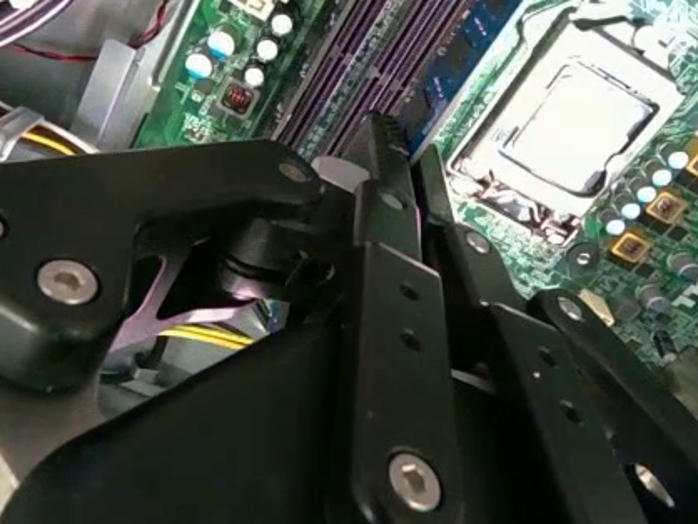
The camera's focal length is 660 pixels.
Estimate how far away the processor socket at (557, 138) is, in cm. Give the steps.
Actual size ≈ 6.4 cm
Opposite edges: (508, 215), (619, 44)
Apparent size = √((619 − 508)² + (215 − 44)²) = 204 px
Distance = focal length × actual size ÷ apparent size = 660 × 6.4 ÷ 204 = 20.7 cm
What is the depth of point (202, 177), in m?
0.100
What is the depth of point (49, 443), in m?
0.066
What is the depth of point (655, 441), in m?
0.097
